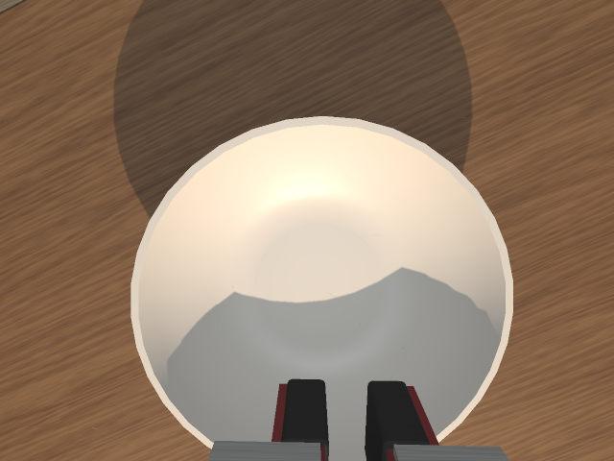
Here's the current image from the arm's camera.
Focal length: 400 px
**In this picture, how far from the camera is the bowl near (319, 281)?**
8 in

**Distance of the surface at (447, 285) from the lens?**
7 in

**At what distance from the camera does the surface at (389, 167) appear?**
6 in

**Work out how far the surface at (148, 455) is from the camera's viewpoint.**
8 in

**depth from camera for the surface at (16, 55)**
7 in

